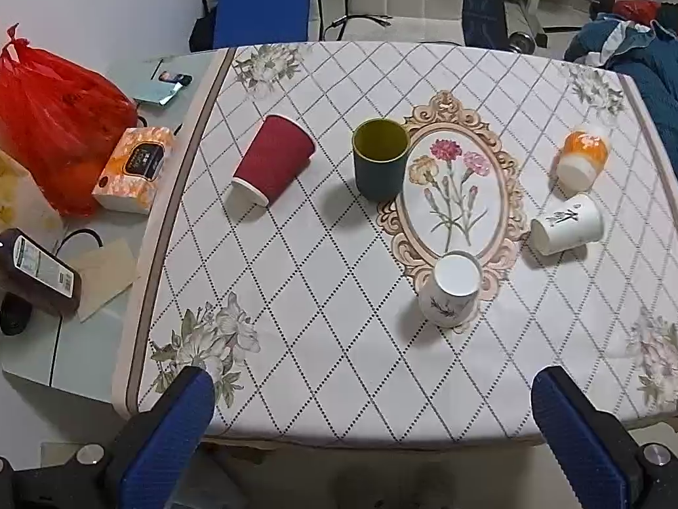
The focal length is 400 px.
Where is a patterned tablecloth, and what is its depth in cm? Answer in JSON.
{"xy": [316, 332], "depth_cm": 48.4}
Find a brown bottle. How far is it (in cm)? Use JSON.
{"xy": [34, 270], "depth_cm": 39.4}
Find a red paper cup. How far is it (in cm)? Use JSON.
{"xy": [273, 160], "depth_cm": 51.7}
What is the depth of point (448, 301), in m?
0.425
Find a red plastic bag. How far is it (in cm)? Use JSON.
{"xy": [54, 116], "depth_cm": 45.9}
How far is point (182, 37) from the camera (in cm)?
106.0
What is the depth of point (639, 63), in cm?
132.6
